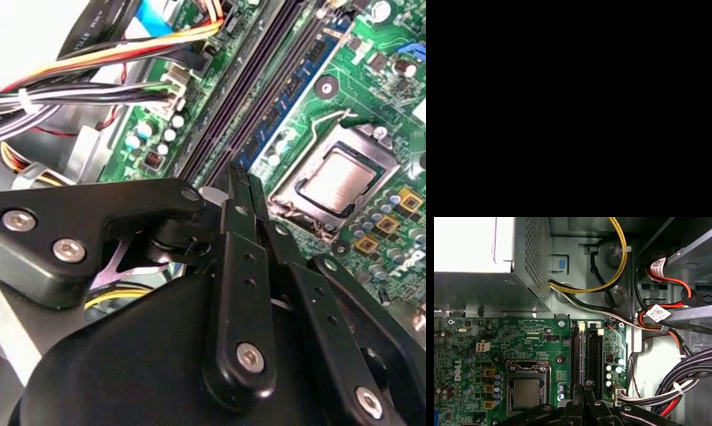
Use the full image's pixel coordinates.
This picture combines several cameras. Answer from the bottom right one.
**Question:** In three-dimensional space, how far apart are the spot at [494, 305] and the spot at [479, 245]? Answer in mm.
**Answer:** 107mm

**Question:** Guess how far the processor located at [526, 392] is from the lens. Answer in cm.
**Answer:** 19.9cm.

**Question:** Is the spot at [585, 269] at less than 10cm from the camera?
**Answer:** no

